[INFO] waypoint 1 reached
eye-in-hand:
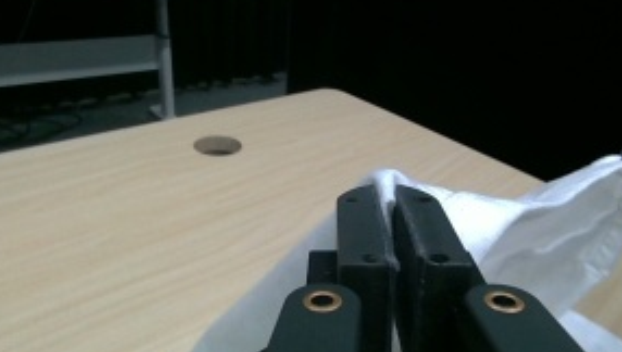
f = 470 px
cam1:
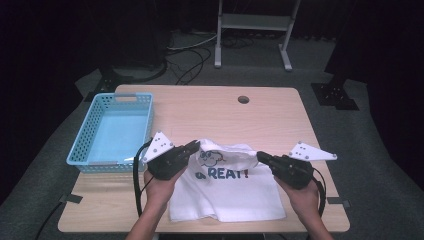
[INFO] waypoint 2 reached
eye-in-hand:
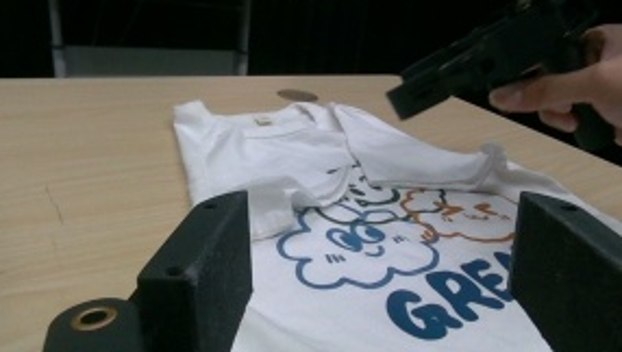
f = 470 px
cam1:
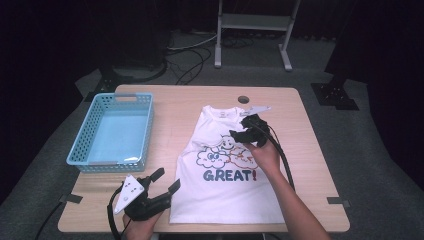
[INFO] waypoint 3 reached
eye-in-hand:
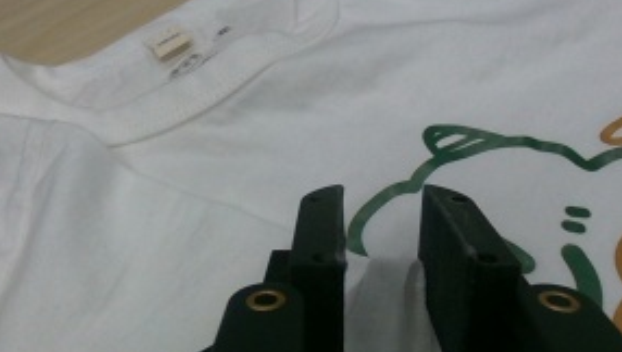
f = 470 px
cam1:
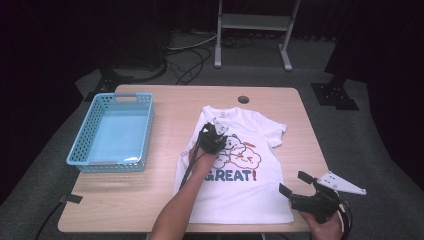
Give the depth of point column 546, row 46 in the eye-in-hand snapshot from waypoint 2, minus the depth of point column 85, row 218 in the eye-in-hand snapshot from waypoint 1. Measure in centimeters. -9.9
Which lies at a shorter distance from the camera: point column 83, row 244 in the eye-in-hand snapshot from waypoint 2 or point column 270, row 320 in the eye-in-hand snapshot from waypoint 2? point column 270, row 320 in the eye-in-hand snapshot from waypoint 2
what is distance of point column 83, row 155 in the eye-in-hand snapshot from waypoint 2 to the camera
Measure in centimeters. 35.3
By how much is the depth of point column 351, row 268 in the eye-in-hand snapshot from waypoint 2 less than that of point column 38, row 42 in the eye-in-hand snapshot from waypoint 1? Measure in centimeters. 168.1
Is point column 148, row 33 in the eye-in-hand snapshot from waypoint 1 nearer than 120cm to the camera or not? no
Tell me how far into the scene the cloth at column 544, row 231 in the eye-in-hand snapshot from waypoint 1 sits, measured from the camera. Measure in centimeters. 18.4
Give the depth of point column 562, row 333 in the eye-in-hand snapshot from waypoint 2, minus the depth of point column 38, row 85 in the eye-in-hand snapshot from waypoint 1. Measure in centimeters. -209.9
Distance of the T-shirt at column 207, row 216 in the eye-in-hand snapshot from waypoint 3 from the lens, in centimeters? 13.5
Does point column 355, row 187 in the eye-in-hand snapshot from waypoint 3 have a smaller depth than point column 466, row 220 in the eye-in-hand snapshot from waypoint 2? yes
